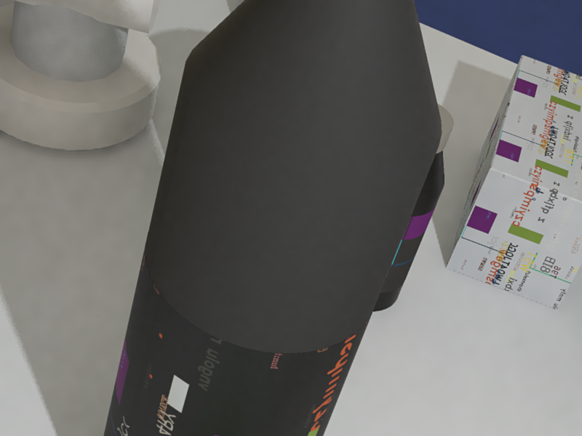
closer to camera (the spot at column 321, row 142 vs the box near column 527, row 190)	The spot at column 321, row 142.
farther from camera (the spot at column 396, row 188 vs the spot at column 424, row 392)	The spot at column 424, row 392.
the spot at column 172, row 216 depth	0.42 meters.
